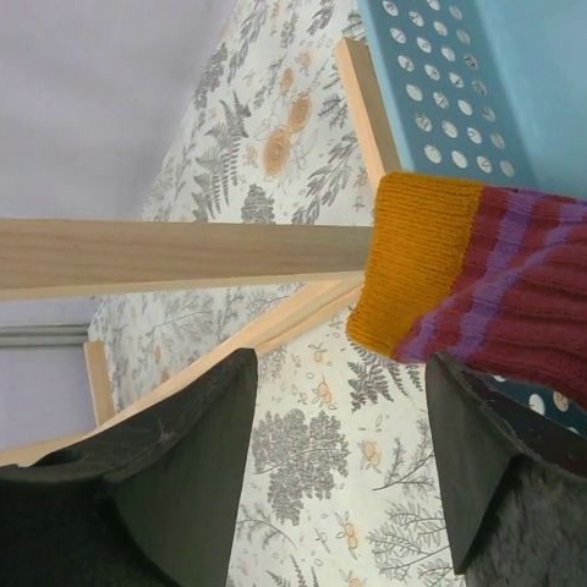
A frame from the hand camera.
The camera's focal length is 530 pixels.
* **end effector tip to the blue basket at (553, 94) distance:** 177 mm
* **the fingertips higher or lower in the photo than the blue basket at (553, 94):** lower
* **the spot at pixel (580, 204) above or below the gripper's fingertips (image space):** above
